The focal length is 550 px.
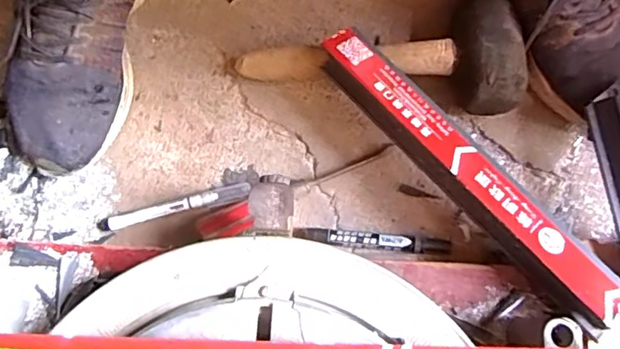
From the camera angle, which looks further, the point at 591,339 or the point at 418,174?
the point at 418,174

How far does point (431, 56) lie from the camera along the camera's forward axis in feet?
1.655

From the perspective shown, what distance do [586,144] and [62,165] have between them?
1.580ft

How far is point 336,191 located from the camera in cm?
50.7

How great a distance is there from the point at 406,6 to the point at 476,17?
0.301 feet

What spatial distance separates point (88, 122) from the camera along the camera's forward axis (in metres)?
0.493

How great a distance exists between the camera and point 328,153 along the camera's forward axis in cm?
52.0

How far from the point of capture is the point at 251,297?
38.1 centimetres

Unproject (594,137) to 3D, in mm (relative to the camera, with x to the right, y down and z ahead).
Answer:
(243, -31, 469)

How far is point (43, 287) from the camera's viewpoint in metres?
0.445

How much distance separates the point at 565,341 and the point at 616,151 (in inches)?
6.86

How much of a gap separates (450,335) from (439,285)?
0.234 feet

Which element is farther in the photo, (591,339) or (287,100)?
(287,100)

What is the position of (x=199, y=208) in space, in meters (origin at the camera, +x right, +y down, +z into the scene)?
(-0.101, 0.031, 0.500)

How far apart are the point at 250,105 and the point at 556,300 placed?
321mm

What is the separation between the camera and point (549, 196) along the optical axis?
506 millimetres

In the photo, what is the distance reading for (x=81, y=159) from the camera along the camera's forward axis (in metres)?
0.496

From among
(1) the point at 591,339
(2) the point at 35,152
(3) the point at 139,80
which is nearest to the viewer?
(1) the point at 591,339

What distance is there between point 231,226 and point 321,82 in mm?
171

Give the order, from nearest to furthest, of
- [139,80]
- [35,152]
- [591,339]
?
[591,339], [35,152], [139,80]

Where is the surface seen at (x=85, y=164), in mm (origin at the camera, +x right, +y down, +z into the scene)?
(-205, -9, 501)

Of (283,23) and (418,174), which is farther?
(283,23)

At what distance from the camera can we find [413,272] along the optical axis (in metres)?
0.454
